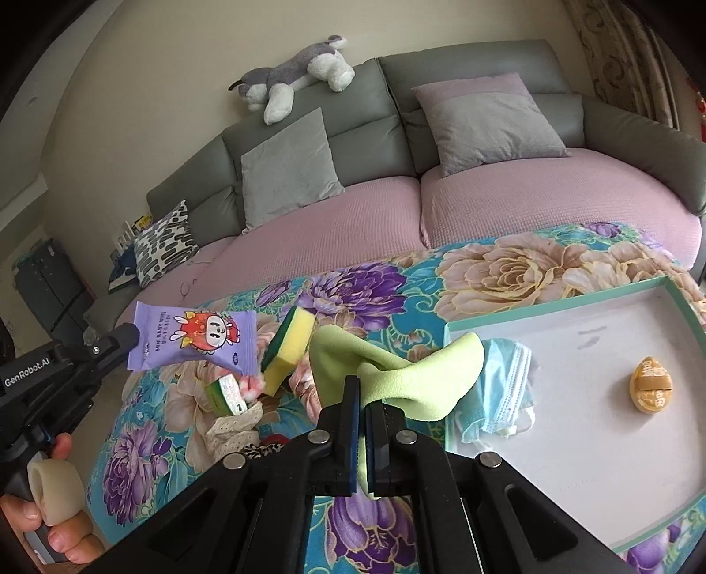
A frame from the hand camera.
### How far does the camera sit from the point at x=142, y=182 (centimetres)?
126.1 centimetres from the camera.

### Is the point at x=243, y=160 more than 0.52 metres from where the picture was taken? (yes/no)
yes

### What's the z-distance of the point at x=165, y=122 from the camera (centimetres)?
Looks like 105.3 centimetres.

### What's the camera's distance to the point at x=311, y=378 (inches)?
That's 10.1 inches.

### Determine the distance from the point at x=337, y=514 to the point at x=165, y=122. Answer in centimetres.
Just about 200.2 centimetres.

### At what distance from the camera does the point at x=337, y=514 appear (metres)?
Looks like 0.186 metres.

